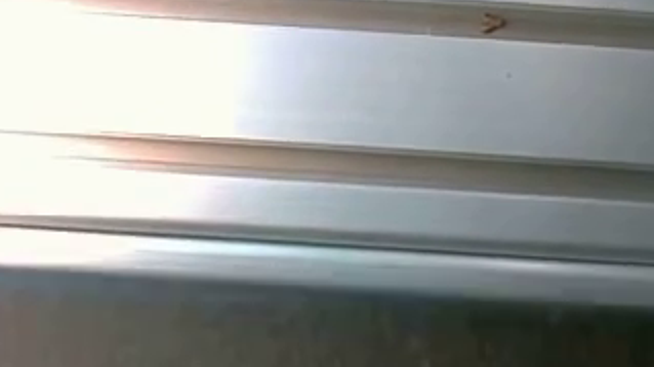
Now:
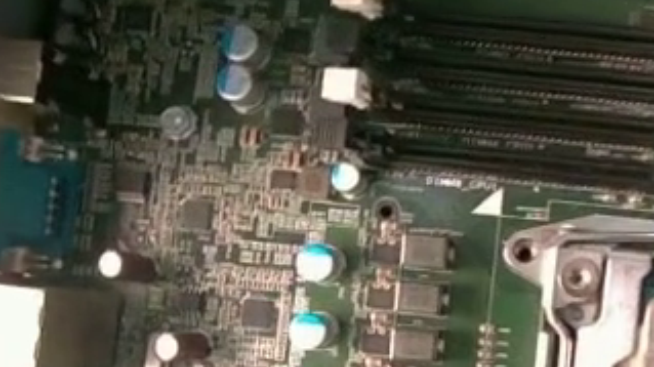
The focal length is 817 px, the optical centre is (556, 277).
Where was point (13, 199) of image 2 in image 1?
out of view
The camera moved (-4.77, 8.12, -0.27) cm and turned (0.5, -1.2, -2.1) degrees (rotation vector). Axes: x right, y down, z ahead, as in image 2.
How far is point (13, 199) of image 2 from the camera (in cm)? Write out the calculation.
Same point in image 1: out of view, so can't triangulate
Depth by eye: about 17.4 cm
